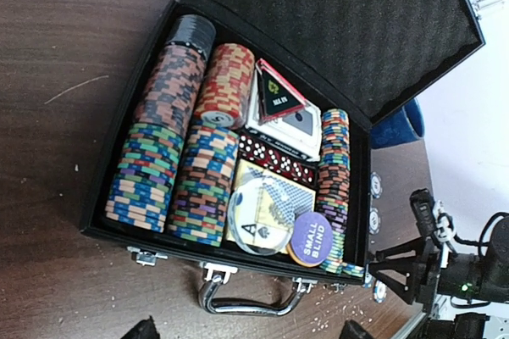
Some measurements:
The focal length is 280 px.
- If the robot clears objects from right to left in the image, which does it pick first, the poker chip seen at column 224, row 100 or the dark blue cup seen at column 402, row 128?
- The dark blue cup
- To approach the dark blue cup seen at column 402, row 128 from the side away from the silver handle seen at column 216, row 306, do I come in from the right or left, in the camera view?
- Right
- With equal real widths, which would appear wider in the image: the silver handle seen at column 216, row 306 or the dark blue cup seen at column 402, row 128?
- The silver handle
